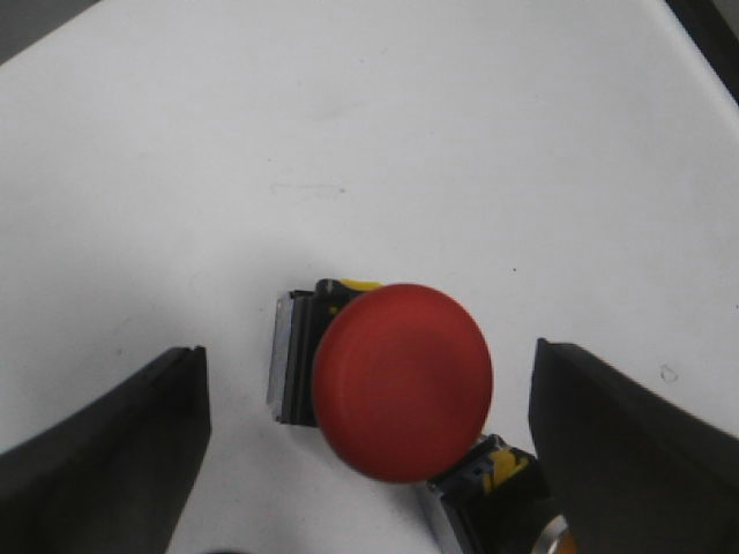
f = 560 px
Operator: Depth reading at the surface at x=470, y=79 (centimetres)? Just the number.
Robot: 21.4
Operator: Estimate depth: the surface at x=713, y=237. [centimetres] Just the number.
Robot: 24.8
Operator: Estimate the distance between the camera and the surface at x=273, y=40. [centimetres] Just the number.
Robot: 18.9
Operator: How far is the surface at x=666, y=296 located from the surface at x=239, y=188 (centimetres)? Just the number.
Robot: 17.8
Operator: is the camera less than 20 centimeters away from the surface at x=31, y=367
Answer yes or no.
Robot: Yes.
